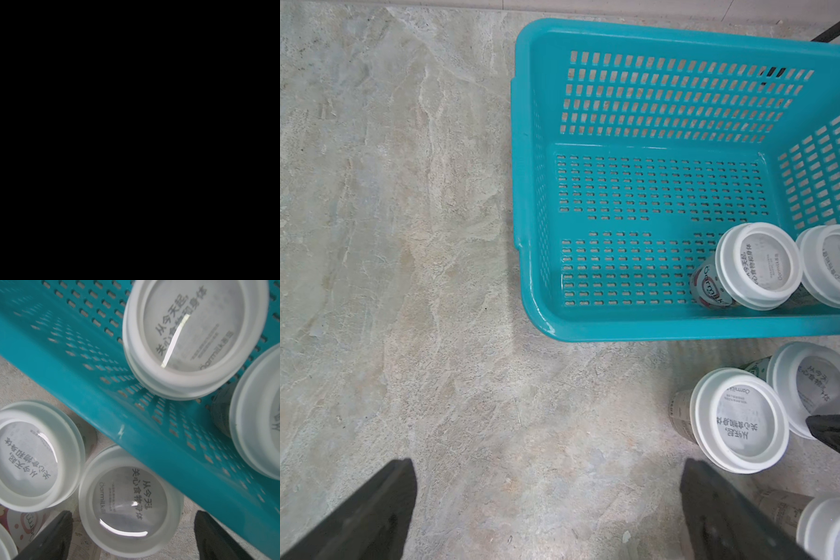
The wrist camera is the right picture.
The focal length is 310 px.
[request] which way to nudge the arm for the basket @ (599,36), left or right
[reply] right
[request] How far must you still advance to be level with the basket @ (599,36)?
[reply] 10.6 inches
